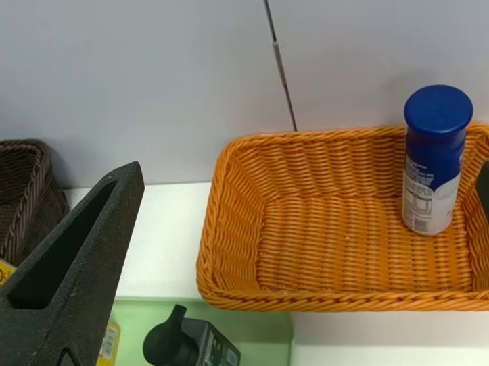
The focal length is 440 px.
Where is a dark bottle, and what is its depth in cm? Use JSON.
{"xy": [190, 351], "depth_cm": 33.4}
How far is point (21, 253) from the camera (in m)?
0.474
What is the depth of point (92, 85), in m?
0.451
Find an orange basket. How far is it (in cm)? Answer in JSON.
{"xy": [310, 246], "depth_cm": 48.7}
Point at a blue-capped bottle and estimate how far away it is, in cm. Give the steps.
Pixel: (437, 111)
Edge pixels: (405, 159), (461, 160)
Size in the image = sqrt((461 - 405)^2 + (160 - 159)^2) = 56 px
True size ≈ 4.3 cm
Depth = focal length * true size / size in the image = 440 * 4.3 / 56 = 33.8 cm
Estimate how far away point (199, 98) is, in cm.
45.5
